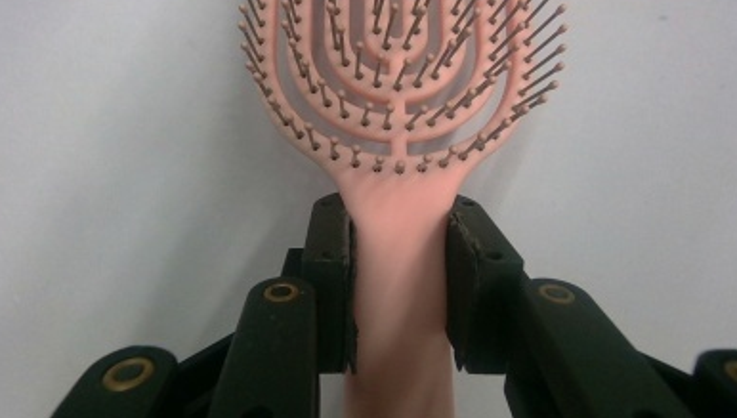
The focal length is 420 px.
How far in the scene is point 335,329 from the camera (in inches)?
2.95

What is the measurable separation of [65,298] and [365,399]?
0.324ft

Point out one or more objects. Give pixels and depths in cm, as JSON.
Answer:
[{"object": "handle", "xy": [401, 287], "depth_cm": 8.3}]

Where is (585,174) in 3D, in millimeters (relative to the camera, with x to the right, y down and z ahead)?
(69, -11, 133)

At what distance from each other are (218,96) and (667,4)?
0.154 meters

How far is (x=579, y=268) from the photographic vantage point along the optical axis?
0.129 m

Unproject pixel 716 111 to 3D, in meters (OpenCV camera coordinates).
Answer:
(0.114, -0.032, 0.137)

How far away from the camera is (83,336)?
12.1 cm

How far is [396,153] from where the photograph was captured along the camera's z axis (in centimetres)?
8.0

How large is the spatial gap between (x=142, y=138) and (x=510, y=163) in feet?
0.385

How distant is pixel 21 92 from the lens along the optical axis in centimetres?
12.9

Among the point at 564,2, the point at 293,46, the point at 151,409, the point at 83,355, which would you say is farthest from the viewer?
the point at 564,2

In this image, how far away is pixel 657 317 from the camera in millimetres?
128

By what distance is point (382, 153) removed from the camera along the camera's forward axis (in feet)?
0.264

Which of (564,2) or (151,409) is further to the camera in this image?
(564,2)

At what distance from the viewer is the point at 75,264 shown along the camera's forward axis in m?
0.123

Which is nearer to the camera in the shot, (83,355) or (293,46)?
(293,46)

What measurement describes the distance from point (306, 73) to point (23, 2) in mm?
126
